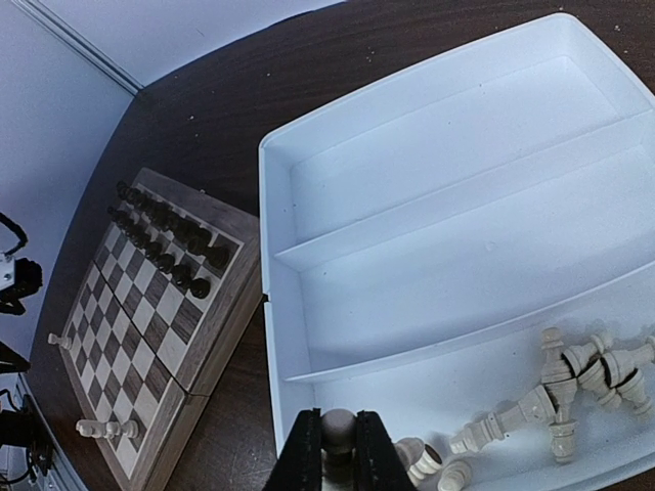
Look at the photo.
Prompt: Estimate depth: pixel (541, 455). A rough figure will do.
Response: 5 in

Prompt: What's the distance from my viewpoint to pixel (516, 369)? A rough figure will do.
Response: 6 in

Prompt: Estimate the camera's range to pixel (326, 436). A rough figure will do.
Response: 3 in

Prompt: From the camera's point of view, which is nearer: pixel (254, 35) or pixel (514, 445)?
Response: pixel (514, 445)

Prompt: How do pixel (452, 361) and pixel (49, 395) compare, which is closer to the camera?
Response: pixel (452, 361)

